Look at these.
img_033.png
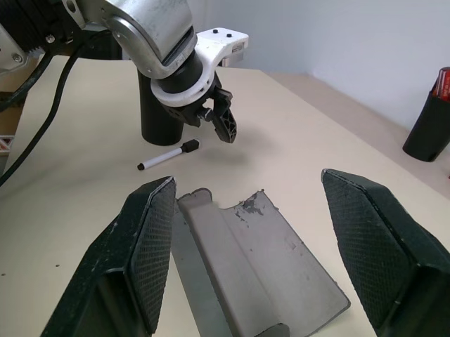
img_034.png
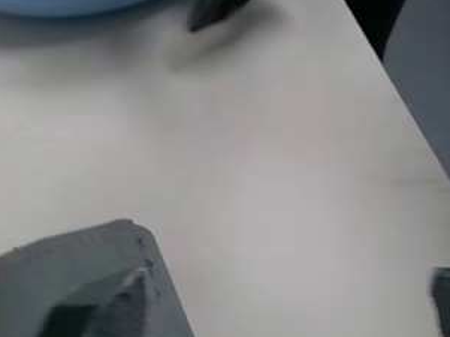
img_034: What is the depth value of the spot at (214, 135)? roughly 25.0 centimetres
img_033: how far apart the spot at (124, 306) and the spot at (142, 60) roughly 21.5 centimetres
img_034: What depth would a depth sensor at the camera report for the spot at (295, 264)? roughly 20.6 centimetres
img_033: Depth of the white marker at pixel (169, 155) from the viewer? roughly 38.2 centimetres
